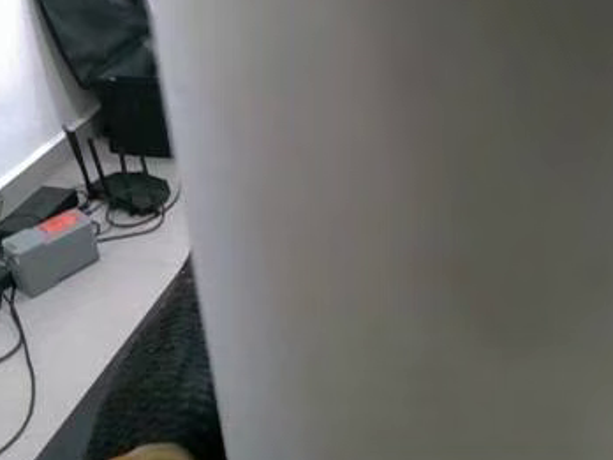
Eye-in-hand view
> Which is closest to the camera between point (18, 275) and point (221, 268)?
point (221, 268)
